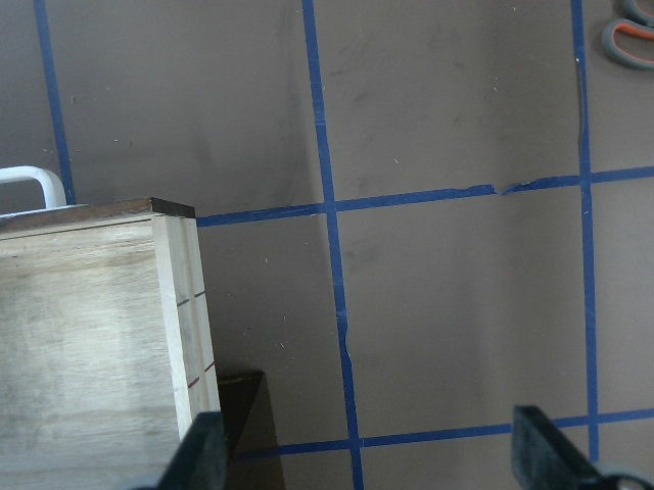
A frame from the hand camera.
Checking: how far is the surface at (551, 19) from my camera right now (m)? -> 0.420 metres.
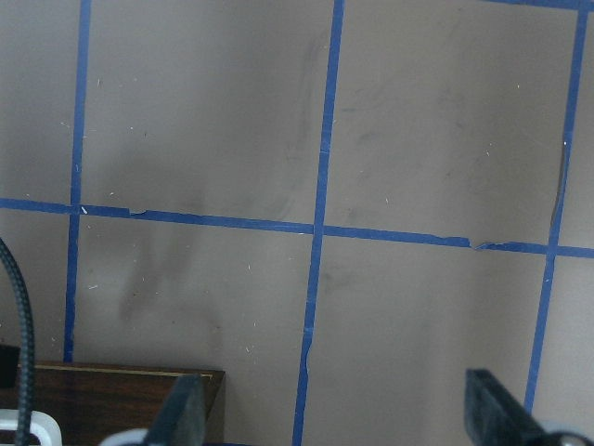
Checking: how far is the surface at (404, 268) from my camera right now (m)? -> 0.436 metres.
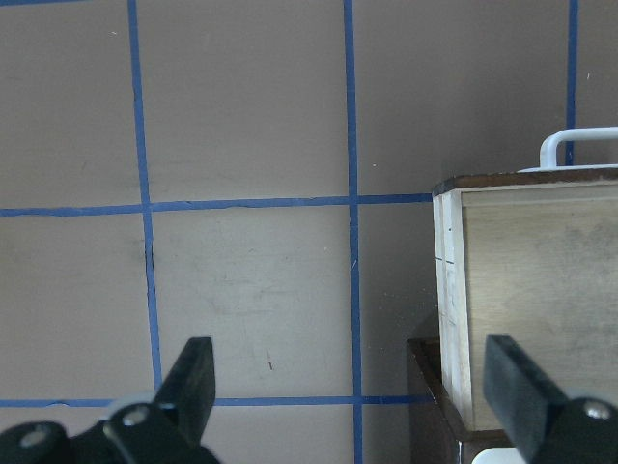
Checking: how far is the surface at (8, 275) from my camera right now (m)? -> 0.531 metres.
